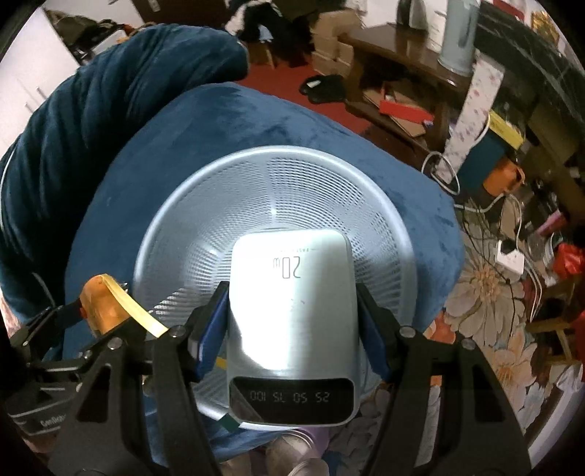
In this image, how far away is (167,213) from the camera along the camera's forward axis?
0.204m

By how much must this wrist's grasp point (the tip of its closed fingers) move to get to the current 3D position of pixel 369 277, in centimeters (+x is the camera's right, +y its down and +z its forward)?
(7.8, 0.6, 7.9)

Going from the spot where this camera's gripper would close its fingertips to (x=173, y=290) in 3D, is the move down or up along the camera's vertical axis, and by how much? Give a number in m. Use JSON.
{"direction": "down", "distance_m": 0.026}

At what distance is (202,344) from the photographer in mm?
70

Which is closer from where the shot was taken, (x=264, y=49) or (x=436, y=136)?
(x=436, y=136)

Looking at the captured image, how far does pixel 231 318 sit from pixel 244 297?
1.2cm

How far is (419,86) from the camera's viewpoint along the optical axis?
0.733 meters

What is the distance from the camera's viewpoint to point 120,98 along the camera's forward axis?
0.391 m

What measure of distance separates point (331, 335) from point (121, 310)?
128mm

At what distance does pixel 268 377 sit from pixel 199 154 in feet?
1.248

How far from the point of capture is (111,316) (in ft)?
0.344

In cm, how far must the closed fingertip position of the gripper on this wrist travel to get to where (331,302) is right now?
4.0

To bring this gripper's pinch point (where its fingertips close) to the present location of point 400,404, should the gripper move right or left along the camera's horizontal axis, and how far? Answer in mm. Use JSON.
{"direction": "right", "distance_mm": 29}

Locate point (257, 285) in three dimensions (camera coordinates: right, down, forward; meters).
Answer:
(-0.014, 0.024, 0.101)

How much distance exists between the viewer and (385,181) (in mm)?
284

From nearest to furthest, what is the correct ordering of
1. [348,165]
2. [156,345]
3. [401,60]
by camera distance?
[156,345]
[348,165]
[401,60]

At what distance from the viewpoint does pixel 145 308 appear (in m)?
0.180

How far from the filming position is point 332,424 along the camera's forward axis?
6.7 centimetres

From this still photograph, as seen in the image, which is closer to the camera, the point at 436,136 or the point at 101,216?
the point at 101,216

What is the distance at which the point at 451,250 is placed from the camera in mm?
247

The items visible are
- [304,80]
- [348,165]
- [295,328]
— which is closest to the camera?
[295,328]

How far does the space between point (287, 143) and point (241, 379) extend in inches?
12.24

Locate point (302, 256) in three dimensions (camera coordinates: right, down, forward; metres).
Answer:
(0.006, 0.011, 0.104)

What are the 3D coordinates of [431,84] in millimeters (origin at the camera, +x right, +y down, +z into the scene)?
(661, -687, 713)

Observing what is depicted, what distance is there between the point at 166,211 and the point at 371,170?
26.2cm

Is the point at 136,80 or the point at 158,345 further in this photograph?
the point at 136,80

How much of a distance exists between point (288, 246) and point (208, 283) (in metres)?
0.181
